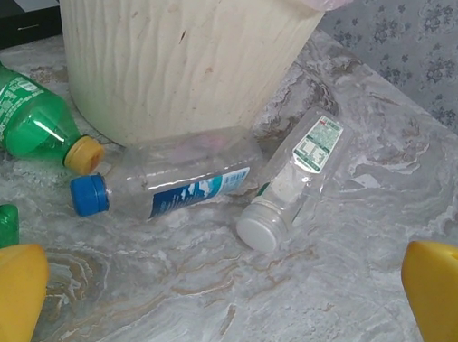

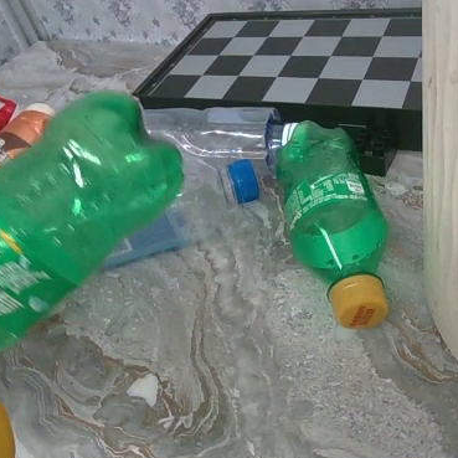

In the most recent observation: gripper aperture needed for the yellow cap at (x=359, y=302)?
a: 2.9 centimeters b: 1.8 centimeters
a
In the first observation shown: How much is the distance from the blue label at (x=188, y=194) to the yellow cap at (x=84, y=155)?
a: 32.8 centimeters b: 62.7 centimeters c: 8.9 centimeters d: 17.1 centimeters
c
